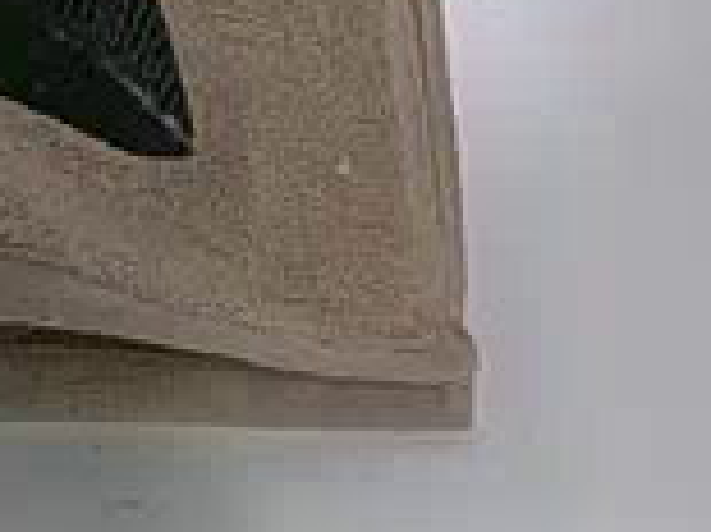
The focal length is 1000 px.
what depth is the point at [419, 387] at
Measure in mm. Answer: approximately 263 mm
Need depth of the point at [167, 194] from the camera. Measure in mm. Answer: approximately 256 mm
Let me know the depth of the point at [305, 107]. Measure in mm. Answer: approximately 283 mm
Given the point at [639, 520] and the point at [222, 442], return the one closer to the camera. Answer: the point at [222, 442]
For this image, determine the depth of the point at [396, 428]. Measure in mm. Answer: approximately 263 mm
